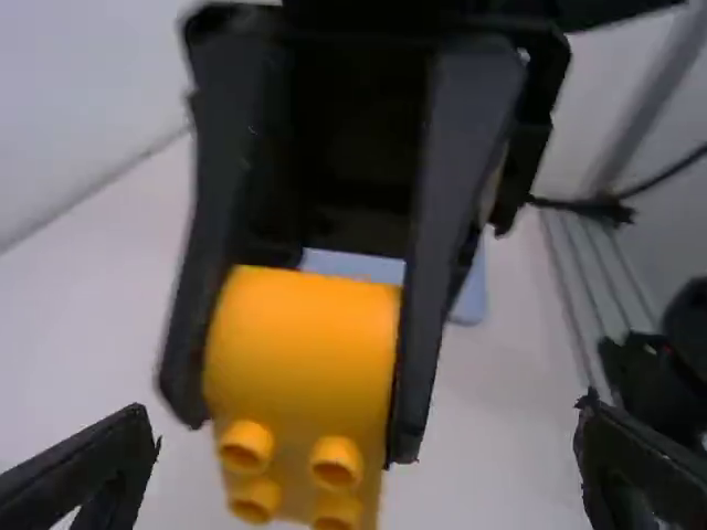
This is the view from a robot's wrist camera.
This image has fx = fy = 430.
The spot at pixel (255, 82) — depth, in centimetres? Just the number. 9.2
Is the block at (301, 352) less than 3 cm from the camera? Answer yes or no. no
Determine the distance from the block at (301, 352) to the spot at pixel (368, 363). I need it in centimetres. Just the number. 1.2
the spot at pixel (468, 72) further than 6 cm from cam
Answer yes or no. yes
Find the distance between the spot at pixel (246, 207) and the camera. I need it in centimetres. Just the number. 8.9
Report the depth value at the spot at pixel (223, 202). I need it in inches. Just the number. 3.2
